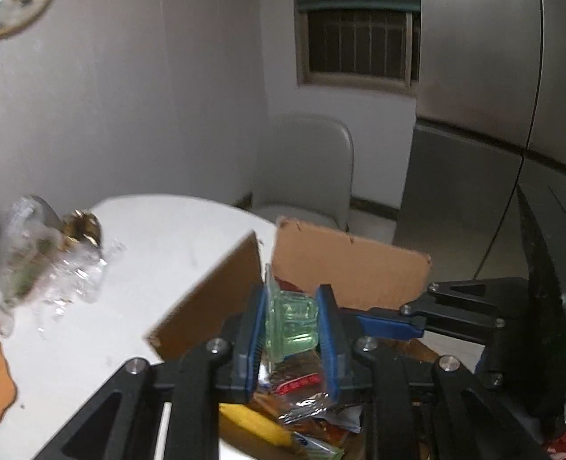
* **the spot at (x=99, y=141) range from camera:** 94 cm.
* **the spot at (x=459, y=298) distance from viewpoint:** 15 cm.
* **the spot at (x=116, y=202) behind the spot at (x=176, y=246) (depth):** 17 cm.
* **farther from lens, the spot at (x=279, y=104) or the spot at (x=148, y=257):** The spot at (x=279, y=104).
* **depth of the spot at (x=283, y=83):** 171 cm.
